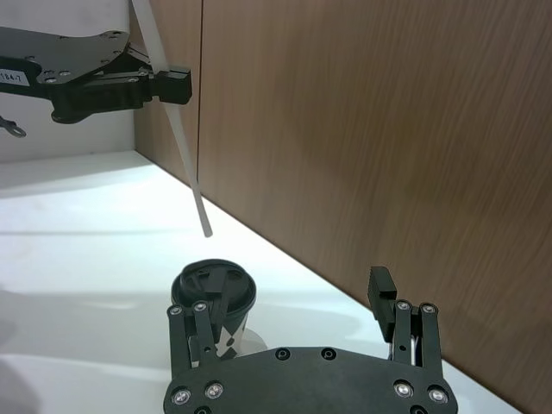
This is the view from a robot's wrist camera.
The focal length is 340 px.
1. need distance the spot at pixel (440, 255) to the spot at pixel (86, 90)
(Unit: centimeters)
Around 39.8 centimeters.
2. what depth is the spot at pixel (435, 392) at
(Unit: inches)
Around 4.3 inches.
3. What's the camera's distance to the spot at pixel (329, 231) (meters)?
Around 0.534 meters.
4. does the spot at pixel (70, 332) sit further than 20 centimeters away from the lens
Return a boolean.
True
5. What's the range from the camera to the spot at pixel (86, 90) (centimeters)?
Around 19.4 centimeters.
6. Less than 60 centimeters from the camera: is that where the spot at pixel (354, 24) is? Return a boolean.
True
